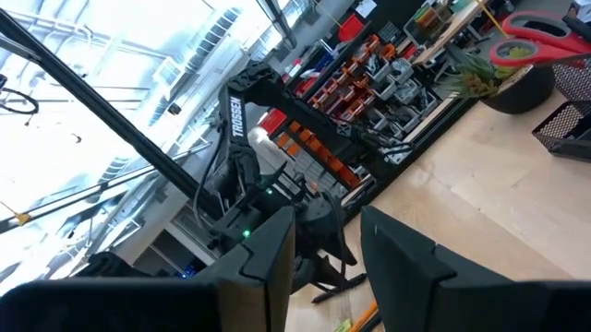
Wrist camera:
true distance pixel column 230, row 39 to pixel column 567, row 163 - 15.1 ft
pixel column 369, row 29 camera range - 6.9 ft
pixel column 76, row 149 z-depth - 11.9 ft
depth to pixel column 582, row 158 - 1.0 ft
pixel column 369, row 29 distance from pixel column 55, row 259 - 15.5 ft
